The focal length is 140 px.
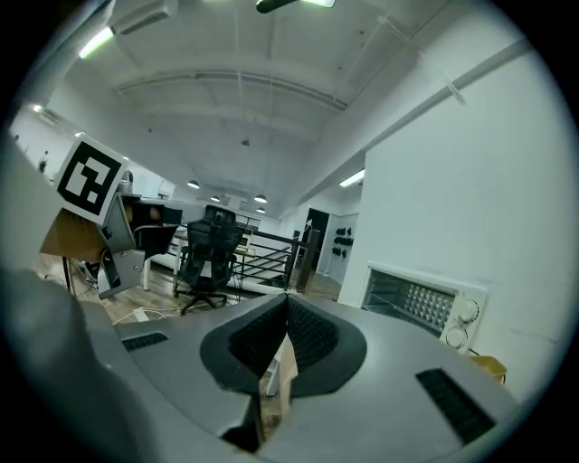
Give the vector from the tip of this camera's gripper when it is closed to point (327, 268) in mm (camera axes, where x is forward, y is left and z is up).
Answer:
(4792, -1400, -1468)

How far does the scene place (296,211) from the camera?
4.782 m

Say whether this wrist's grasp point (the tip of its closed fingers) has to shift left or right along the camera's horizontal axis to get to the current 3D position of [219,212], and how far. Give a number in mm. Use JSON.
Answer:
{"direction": "left", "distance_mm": 626}

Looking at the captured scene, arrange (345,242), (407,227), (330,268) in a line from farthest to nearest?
(330,268) → (345,242) → (407,227)

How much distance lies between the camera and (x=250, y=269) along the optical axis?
261.1cm

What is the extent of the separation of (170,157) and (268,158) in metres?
4.091

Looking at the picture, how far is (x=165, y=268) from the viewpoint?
178.0 cm

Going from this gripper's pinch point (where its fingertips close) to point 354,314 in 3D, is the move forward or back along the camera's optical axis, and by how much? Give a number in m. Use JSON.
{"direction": "back", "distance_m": 0.035}

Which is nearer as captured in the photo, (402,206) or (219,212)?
(402,206)

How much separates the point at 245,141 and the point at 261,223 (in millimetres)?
3228

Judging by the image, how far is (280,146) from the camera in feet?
11.421

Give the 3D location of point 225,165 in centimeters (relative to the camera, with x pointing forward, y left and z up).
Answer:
(457.1, 239.5, 234.1)

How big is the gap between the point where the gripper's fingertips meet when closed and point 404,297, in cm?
72.1

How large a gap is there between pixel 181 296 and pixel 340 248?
14.341 ft

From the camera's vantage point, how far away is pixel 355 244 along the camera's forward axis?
1.155 metres

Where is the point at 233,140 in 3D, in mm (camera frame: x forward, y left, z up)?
(3348, 1594, 2482)

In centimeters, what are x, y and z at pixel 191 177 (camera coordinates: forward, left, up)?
(530.5, 455.1, 230.9)

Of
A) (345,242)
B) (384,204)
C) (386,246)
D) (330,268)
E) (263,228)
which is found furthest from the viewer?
(263,228)

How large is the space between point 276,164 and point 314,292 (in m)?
3.996

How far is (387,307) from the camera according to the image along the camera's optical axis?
0.484 meters

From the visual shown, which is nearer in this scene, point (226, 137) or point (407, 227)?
point (407, 227)

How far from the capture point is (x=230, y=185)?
5228 millimetres

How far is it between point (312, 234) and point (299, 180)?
2.387m

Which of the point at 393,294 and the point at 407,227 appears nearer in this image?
the point at 393,294

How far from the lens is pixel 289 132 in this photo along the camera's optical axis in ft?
9.621

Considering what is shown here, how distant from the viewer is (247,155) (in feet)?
13.055

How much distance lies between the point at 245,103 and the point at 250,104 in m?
0.099
